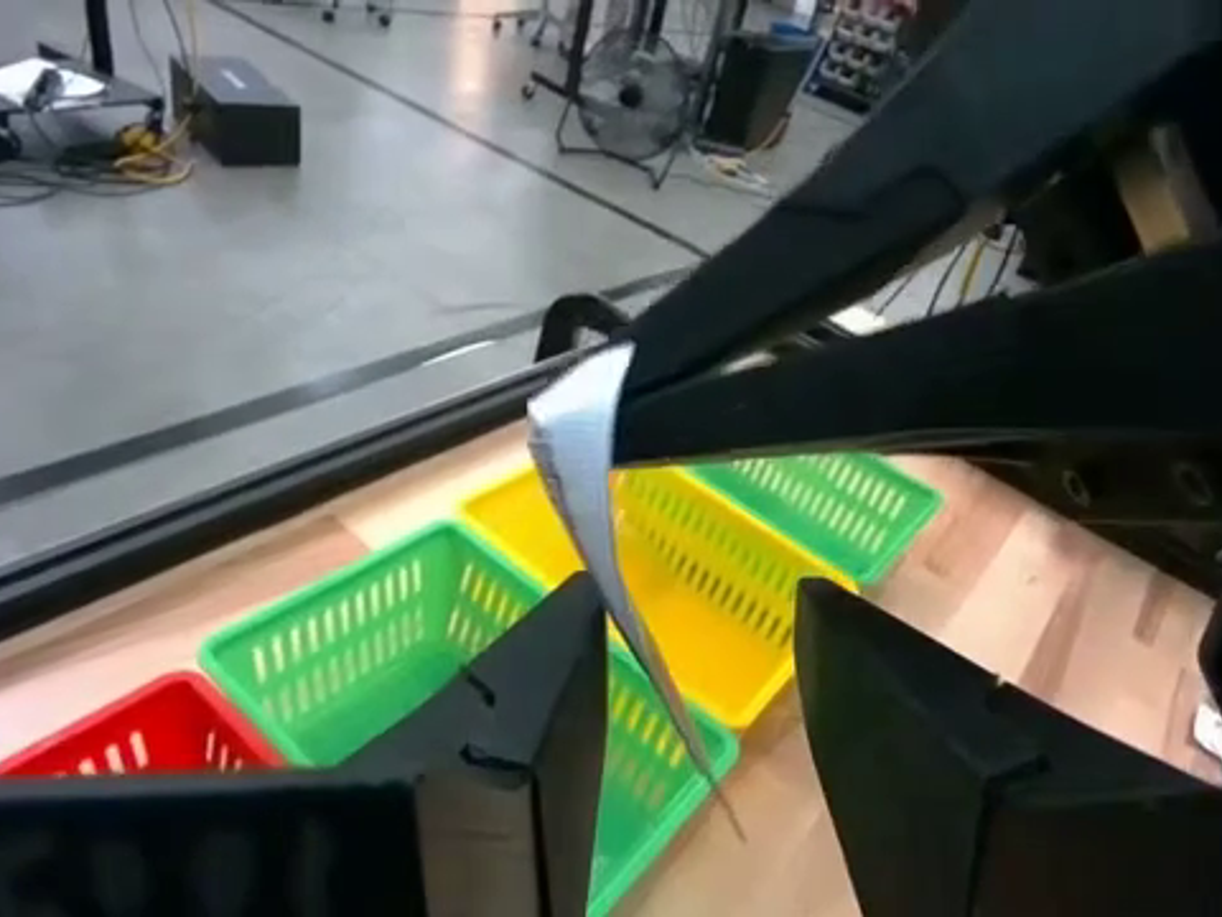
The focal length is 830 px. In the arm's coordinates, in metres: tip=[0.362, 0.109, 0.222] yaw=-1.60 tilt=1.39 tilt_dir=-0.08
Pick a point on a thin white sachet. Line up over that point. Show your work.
Thin white sachet: at (568, 411)
Going straight down, the gripper lands at: (712, 610)
Error right in the picture ≈ -0.026 m
Error up in the picture ≈ -0.009 m (as if seen from straight overhead; perspective puts the point's pixel above the landing spot)
Picture right, in the arm's axes = (cos(yaw), sin(yaw)) = (cos(-1.60), sin(-1.60)) = (-0.029, -1.000)
Picture up, in the arm's axes = (-sin(yaw), cos(yaw)) = (1.000, -0.029)
Move = error right × picture right + error up × picture up = -0.026 × (-0.029, -1.000) + (-0.009) × (1.000, -0.029) = (-0.008, 0.026) m
Target = tip + move = (0.362, 0.109) + (-0.008, 0.026) = (0.354, 0.135) m
Length of the move = √((-0.008)² + 0.026²) = 0.027 m
Lined up already (within 0.02 m)? 0.027 ≥ 0.02, so no
